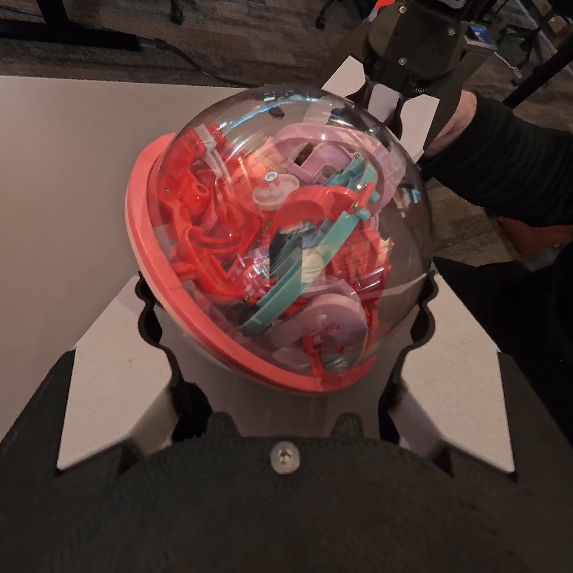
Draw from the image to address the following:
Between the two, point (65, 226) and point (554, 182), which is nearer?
point (65, 226)

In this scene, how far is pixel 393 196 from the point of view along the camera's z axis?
104 millimetres

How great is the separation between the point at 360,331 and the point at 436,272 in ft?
0.165

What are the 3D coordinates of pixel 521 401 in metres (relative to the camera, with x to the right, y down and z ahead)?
(0.060, 0.030, 0.063)

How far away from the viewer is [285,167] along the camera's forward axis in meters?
0.101

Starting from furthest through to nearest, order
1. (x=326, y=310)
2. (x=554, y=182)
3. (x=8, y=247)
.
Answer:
(x=554, y=182)
(x=8, y=247)
(x=326, y=310)

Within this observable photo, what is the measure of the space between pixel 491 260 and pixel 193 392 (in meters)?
1.974

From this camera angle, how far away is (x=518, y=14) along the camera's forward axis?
351.7 centimetres

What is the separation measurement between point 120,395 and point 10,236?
214 mm

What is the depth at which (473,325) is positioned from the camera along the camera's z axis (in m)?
0.087

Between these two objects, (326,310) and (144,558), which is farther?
(326,310)

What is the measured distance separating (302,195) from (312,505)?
8.9 cm

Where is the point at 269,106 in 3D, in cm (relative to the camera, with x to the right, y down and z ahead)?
(-0.7, -7.8, 10.6)

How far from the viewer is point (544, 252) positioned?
1757mm

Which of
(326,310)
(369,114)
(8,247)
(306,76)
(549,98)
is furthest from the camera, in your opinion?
(549,98)

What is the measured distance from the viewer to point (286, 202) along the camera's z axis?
0.315ft

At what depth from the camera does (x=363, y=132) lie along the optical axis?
0.355 ft

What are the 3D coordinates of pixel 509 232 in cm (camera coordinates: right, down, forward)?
(153.1, -37.1, 168.4)

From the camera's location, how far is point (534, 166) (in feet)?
0.983

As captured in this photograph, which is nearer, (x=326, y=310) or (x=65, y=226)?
(x=326, y=310)

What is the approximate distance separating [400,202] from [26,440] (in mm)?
137

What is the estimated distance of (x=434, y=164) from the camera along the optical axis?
31.2 centimetres

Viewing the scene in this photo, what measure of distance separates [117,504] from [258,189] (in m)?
0.096
